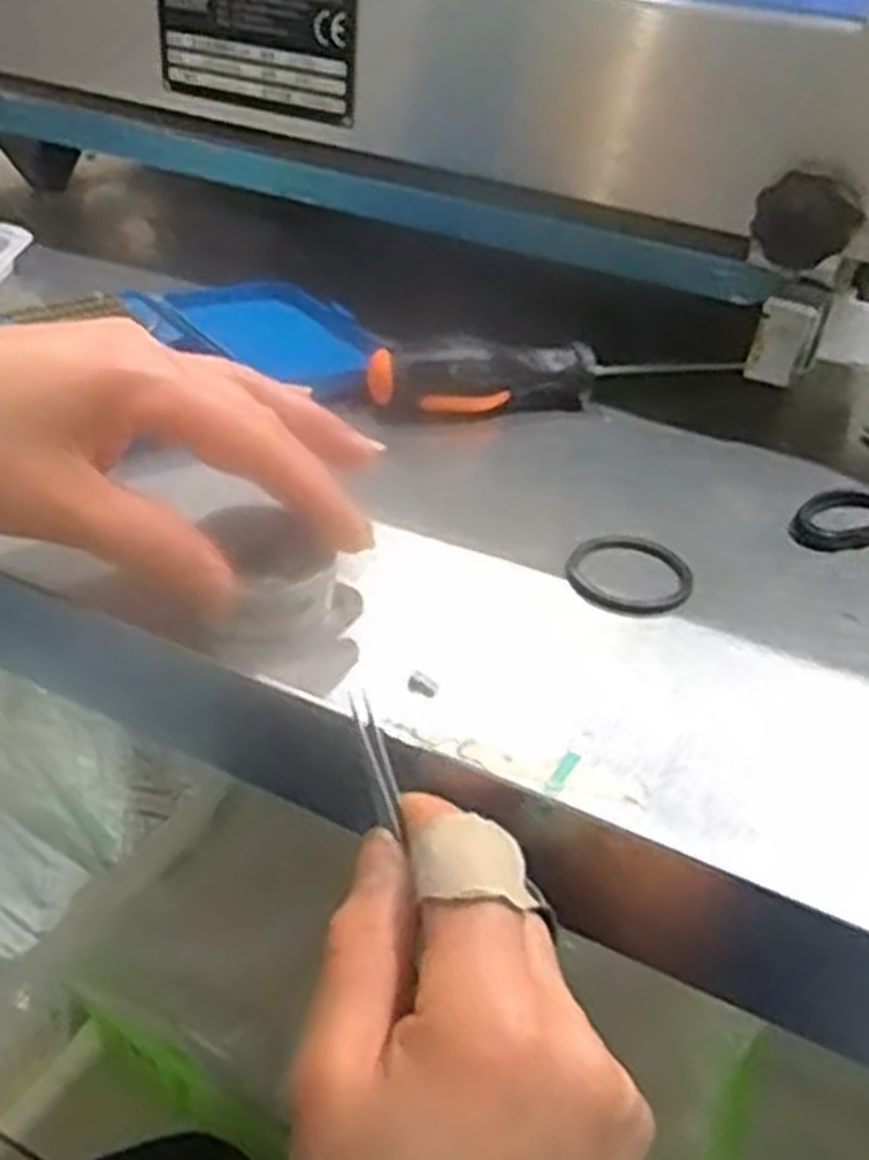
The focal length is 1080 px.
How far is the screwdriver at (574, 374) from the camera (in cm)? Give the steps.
Opposite edges: (362, 371), (741, 371)
Actual span parallel to the image plane ≈ 16.1 cm
Apparent span = 741 − 362 = 379 px
Depth = focal length × actual span ÷ apparent span = 1080 × 16.1 ÷ 379 = 45.9 cm
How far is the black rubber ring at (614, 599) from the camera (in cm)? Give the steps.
Opposite edges: (563, 566), (694, 588)
Actual span parallel to the image plane ≈ 4.5 cm
Apparent span = √((694 − 563)² + (588 − 566)²) = 133 px
Depth = focal length × actual span ÷ apparent span = 1080 × 4.5 ÷ 133 = 36.5 cm
